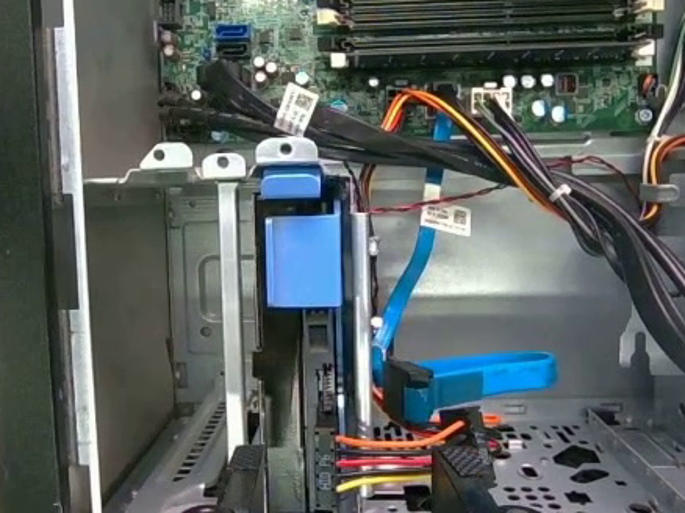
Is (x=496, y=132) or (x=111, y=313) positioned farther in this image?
(x=496, y=132)

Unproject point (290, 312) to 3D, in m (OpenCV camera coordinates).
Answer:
(-0.016, 0.016, 0.184)

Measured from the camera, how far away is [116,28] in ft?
0.827

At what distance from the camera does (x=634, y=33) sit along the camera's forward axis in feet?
0.955

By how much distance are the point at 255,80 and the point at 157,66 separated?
0.050 m

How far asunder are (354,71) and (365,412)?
182 mm

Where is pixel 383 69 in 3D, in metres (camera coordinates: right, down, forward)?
(0.020, -0.093, 0.305)

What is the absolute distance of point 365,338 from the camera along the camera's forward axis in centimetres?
19.1

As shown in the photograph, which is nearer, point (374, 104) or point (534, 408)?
point (374, 104)

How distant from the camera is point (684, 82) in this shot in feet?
0.996

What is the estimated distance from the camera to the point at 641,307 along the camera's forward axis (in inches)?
8.80

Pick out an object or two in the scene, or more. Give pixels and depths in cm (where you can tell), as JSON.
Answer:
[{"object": "flat blue data cable", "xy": [473, 376]}, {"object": "drive cage", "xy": [197, 321], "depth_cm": 33.5}]

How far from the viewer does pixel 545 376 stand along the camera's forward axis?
206mm

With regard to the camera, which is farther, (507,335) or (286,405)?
(507,335)

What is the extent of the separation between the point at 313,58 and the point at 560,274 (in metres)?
0.173

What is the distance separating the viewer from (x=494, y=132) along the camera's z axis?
0.278m

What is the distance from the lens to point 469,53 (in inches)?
11.15

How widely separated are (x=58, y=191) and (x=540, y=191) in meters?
0.185
